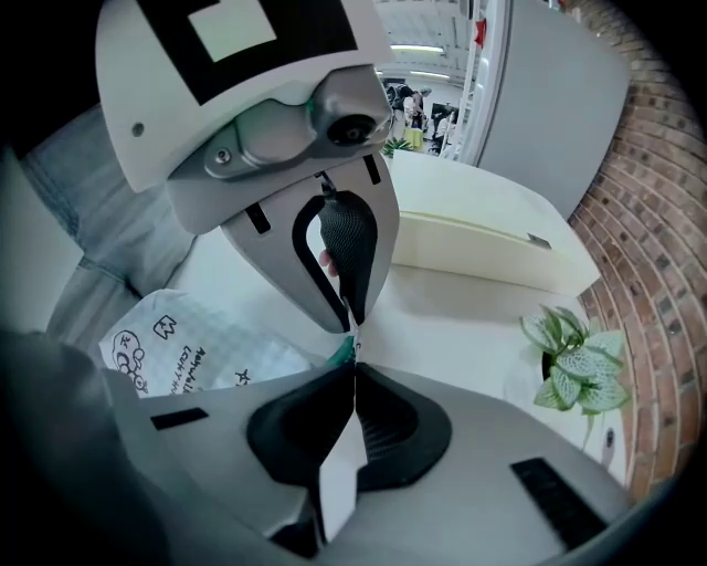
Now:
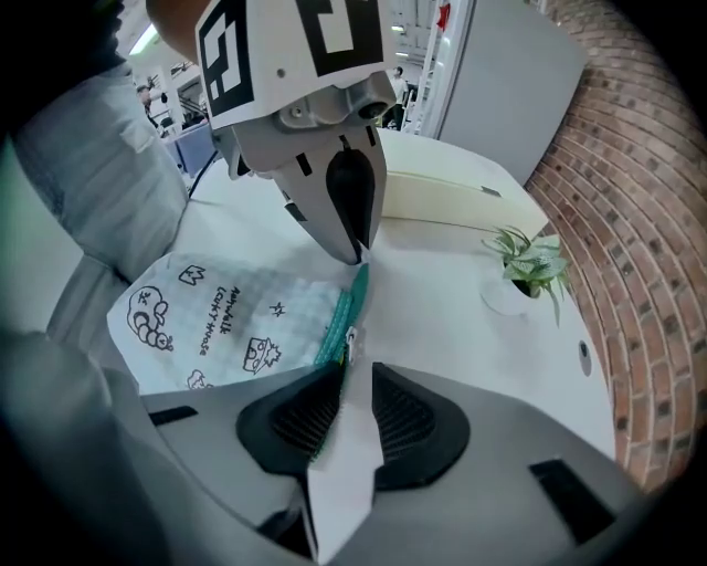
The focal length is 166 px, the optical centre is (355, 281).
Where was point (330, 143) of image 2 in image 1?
[301, 185]
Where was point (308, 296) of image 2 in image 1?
[279, 367]
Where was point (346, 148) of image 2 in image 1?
[328, 191]
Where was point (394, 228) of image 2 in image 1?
[409, 281]
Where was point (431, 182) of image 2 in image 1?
[462, 229]
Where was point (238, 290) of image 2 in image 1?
[203, 351]
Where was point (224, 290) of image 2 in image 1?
[190, 350]
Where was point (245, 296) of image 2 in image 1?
[211, 358]
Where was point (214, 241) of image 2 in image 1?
[215, 270]
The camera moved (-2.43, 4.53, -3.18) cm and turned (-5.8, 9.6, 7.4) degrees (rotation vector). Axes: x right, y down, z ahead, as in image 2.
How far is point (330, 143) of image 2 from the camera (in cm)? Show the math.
In image 1: (301, 185)
Lens distortion: too large to triangulate
Depth ~ 8.6 cm
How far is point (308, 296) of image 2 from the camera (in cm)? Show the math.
In image 1: (279, 367)
Lens distortion: too large to triangulate
Depth ~ 12.4 cm
